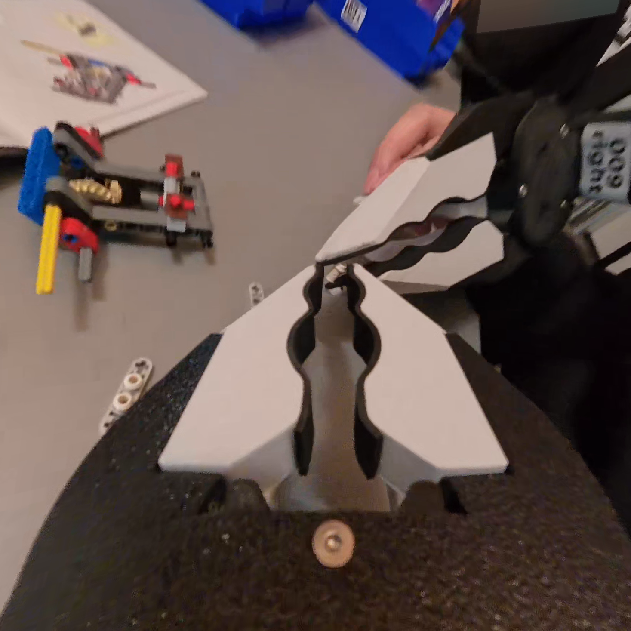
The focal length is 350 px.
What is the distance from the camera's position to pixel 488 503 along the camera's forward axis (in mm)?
58

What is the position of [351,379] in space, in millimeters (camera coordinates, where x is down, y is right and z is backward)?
(35, 21, -192)

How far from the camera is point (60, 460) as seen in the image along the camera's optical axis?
12.2 cm

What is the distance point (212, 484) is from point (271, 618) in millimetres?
24

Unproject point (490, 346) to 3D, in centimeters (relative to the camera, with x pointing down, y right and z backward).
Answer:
(2.9, 16.5, -31.6)

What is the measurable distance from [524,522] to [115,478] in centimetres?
7.0

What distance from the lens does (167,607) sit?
0.046m

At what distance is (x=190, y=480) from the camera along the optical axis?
2.53 inches

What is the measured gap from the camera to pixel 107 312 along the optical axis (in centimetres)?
15.2

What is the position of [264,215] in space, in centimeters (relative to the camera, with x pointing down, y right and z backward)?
(-6.5, -3.2, -22.6)

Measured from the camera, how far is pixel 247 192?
22.9 centimetres

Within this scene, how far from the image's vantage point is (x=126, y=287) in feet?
0.528

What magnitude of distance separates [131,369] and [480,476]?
0.425 feet

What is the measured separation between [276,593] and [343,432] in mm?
131

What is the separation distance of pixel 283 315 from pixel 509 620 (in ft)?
0.262

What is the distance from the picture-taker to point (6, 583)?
0.342 ft

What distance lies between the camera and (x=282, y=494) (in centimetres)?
14.7
